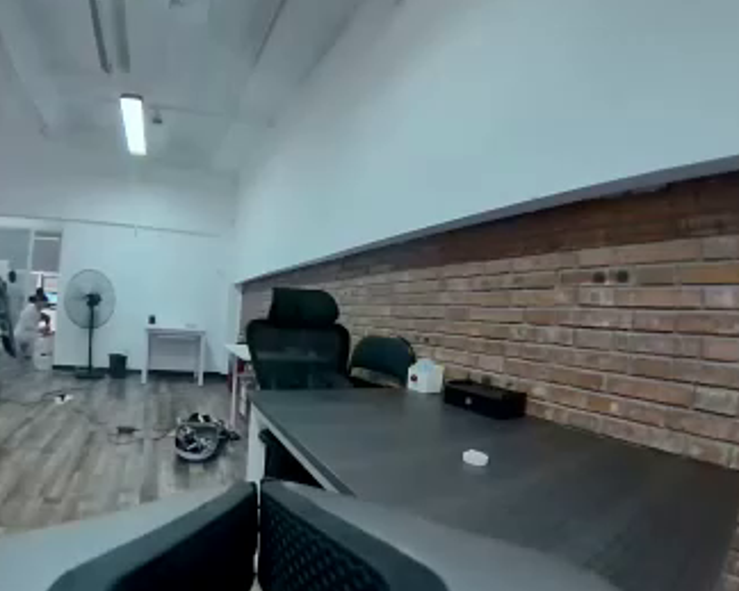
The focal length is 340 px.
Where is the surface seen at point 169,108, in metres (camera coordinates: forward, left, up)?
(2.847, 1.886, 1.948)

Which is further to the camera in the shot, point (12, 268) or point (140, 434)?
point (12, 268)

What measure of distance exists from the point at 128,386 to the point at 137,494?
92.66 inches

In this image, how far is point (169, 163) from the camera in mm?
3816

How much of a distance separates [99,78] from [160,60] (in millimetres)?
951

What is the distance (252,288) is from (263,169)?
1440 mm

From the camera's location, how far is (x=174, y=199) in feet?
12.655

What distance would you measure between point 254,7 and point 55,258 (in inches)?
145.02

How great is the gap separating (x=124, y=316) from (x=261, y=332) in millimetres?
3357

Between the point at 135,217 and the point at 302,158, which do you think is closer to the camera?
the point at 302,158

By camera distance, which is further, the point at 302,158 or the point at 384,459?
the point at 302,158

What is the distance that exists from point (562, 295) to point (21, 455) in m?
2.823

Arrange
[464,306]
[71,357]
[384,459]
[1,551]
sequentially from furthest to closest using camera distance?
[71,357] → [464,306] → [384,459] → [1,551]

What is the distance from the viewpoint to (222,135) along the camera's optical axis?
11.453ft

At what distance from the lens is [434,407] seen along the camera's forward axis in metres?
1.200

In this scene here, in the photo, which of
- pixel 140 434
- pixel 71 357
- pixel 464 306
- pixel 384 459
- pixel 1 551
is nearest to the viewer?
pixel 1 551

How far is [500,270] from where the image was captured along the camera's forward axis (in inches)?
52.27

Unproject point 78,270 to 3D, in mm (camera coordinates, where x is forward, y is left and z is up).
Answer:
(3186, 3442, 351)

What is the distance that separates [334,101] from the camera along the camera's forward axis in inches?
88.77

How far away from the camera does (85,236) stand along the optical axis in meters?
3.227

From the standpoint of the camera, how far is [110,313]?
340.1 centimetres

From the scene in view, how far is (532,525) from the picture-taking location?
18.47 inches

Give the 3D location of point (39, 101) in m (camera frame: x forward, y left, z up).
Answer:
(2.328, 3.328, 2.218)
